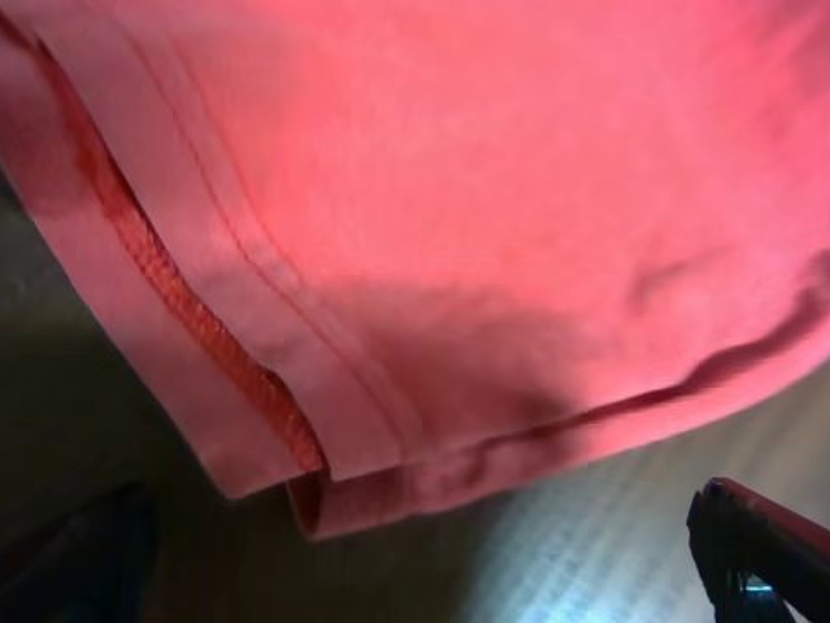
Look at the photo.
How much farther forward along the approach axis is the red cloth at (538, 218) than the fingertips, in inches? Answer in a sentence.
Moving straight along its axis, the tool tip reaches the level of the red cloth at (538, 218) after 2.5 in.
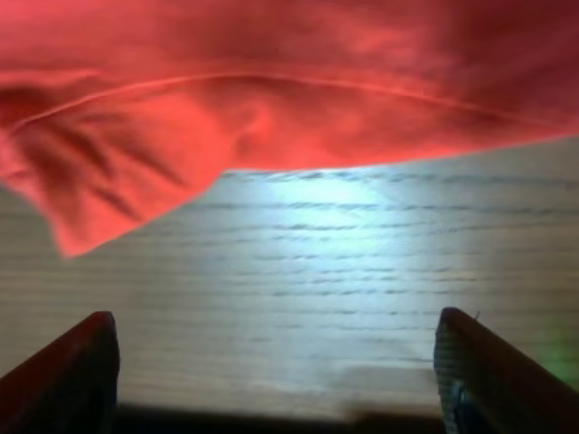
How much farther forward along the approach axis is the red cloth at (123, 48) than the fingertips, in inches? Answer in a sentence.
Moving straight along its axis, the tool tip reaches the level of the red cloth at (123, 48) after 2.4 in.
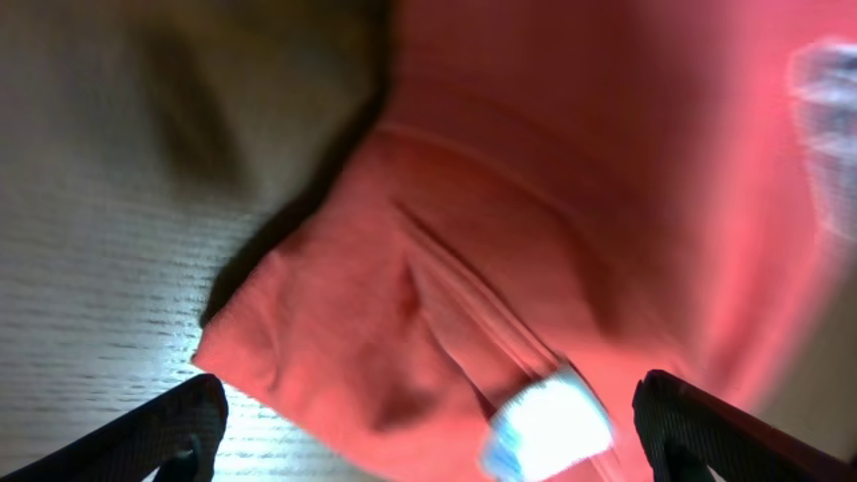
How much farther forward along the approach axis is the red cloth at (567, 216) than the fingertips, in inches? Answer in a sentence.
Moving straight along its axis, the tool tip reaches the level of the red cloth at (567, 216) after 3.7 in.
